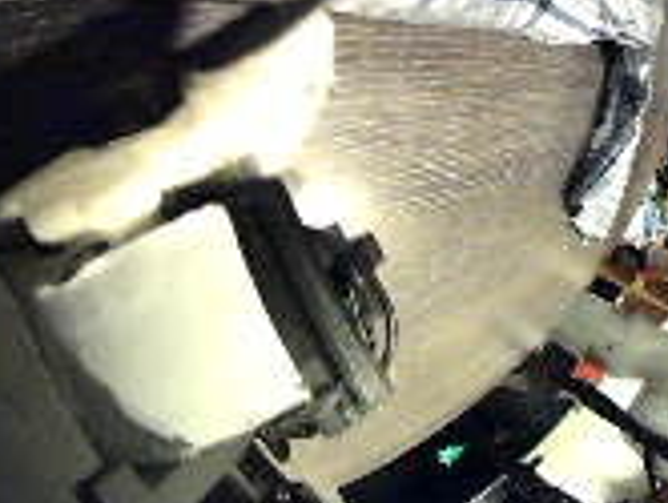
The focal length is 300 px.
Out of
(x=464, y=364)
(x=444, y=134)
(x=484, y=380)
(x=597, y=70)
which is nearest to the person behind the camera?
(x=444, y=134)

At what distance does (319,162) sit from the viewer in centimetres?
6.7

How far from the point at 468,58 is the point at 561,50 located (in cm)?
6.6

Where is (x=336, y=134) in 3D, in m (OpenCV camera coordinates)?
(0.000, -0.026, 0.065)

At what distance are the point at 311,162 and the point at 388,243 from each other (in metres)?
0.036

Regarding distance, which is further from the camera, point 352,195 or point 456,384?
point 456,384

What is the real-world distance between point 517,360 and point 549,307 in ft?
0.190

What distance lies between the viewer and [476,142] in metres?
0.087

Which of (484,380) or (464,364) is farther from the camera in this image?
(484,380)

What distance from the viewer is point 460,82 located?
0.073 meters

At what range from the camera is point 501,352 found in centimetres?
21.0

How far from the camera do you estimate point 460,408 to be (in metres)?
0.237

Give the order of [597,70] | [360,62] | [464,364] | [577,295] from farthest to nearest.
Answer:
[577,295]
[464,364]
[597,70]
[360,62]

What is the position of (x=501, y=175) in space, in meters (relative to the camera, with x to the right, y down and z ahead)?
(0.062, -0.025, 0.102)

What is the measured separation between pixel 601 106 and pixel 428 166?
0.511ft

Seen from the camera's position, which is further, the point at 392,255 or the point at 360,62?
the point at 392,255

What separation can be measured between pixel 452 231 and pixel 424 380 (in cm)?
9.3

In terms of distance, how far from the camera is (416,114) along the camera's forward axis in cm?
7.1

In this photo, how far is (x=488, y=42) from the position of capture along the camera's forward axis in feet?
0.231

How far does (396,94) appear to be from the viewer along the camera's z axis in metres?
0.066

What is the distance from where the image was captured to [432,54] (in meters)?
0.064

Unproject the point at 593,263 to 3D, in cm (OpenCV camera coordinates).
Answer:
(28.1, 3.4, 27.6)

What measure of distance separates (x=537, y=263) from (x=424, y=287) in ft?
0.333
